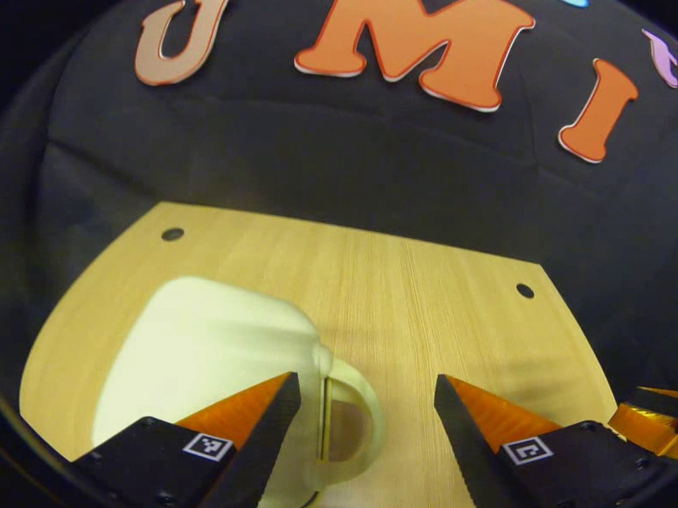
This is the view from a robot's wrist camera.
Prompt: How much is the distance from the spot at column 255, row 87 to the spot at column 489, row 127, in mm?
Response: Roughly 435 millimeters in a straight line.

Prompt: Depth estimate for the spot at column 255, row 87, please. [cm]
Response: The spot at column 255, row 87 sits about 41.0 centimeters away.

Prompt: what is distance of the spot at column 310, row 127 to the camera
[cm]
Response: About 47.3 centimeters.

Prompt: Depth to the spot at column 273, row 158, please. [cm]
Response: Approximately 53.8 centimeters.

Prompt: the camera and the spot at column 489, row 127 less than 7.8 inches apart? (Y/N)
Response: N.

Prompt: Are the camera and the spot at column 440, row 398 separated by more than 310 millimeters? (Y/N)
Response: N.

